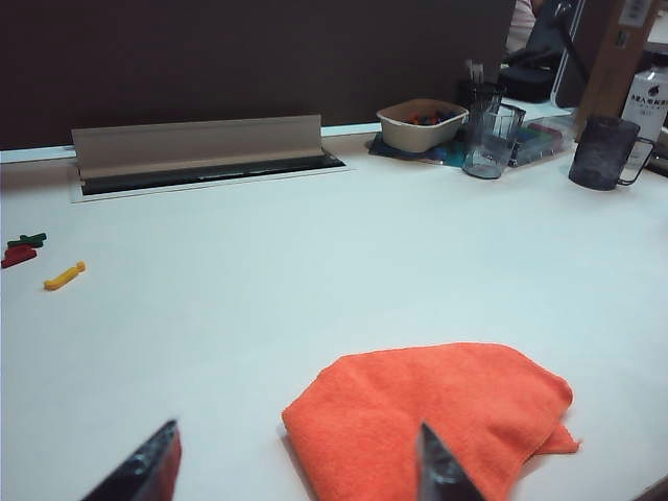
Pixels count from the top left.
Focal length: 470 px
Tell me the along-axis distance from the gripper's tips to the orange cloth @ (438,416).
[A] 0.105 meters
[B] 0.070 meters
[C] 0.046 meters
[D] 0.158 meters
D
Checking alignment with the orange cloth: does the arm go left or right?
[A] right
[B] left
A
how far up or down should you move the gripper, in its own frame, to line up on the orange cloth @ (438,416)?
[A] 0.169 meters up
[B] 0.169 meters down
B
